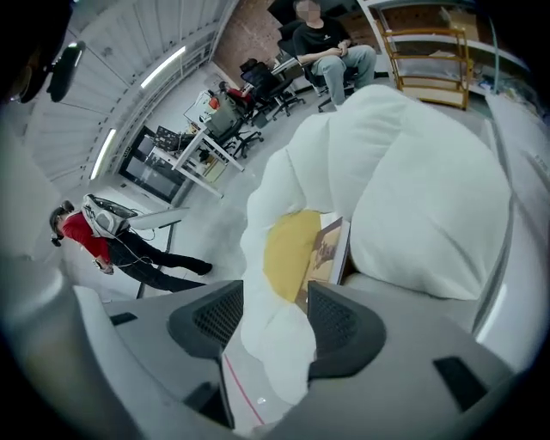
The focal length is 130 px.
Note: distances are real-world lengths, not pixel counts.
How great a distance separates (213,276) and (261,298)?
3.040 feet

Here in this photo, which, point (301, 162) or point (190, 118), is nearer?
point (301, 162)

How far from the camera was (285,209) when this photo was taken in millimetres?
578

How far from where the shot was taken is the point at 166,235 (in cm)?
304.9

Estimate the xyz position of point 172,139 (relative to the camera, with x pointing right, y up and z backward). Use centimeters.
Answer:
(-119.2, 94.2, -116.3)

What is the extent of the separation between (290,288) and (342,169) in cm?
39.9

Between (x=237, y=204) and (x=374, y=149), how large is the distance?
1432 mm

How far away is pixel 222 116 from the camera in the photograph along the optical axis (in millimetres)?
1736

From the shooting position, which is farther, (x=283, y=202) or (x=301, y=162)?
(x=283, y=202)

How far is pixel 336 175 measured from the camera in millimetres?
314

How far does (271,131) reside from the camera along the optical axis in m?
1.937

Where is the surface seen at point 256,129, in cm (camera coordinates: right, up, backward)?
(-37.8, 201.5, -256.3)

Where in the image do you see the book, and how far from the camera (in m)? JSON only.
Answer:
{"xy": [325, 254], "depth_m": 0.318}

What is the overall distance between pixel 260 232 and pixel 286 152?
0.383 metres

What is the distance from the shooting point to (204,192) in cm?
267.9

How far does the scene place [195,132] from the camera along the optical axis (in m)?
1.289

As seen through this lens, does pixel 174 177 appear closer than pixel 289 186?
No

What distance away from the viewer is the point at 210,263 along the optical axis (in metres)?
1.297
